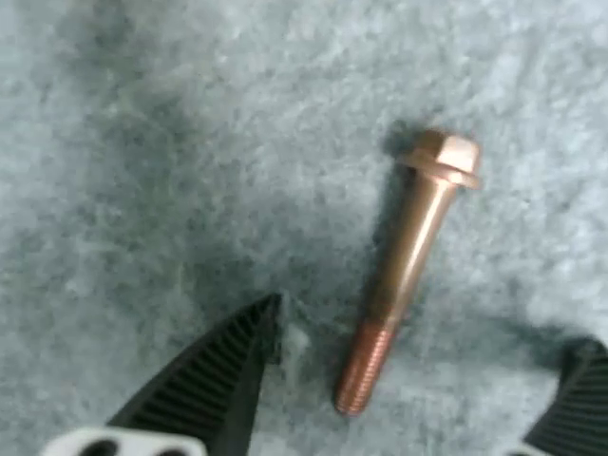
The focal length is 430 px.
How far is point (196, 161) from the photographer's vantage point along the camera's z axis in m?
0.106

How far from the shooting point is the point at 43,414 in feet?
0.393

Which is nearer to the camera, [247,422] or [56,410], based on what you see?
[247,422]

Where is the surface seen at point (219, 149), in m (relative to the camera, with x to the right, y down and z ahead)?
(-0.023, -0.019, 0.105)

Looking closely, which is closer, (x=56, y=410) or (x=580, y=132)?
(x=580, y=132)

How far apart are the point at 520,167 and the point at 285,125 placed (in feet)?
0.178

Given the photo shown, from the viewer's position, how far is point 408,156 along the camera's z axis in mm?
93

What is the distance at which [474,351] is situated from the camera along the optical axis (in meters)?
0.102

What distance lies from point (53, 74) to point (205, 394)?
88 millimetres

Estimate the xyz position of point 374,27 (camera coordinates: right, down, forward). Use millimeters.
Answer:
(14, -46, 97)

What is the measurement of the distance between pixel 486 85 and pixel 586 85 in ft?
0.068

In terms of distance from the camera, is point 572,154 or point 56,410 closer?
point 572,154

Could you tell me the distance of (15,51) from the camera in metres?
0.109

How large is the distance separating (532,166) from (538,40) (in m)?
0.027

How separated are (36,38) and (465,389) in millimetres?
138

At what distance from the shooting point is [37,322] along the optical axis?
116 mm

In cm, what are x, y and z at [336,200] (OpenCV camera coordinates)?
(0.5, -0.7, 10.2)

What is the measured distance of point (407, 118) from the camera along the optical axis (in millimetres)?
98

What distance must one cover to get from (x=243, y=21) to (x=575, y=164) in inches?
3.23

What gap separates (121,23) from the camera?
0.105 meters

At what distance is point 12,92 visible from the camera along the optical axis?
4.35 inches
